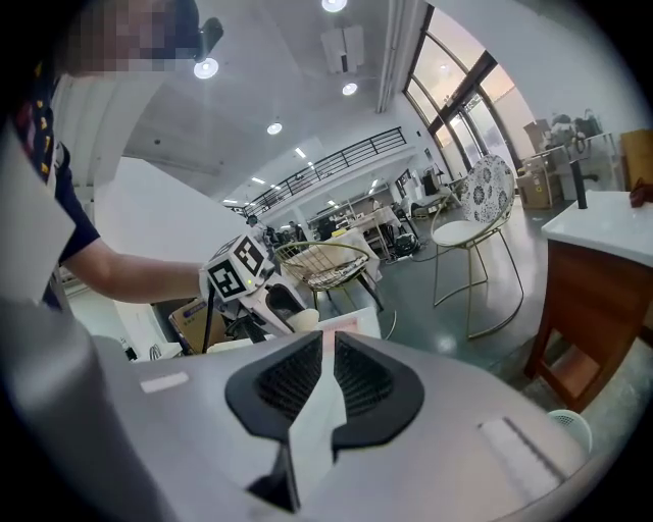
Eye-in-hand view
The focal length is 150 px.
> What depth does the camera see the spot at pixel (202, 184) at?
about 4.43 metres
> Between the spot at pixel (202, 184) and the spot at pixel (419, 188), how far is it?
about 7.97 metres
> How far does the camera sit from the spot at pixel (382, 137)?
about 4.76 metres
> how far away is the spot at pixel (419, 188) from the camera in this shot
about 4.74 metres
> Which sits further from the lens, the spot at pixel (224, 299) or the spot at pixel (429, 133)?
the spot at pixel (429, 133)
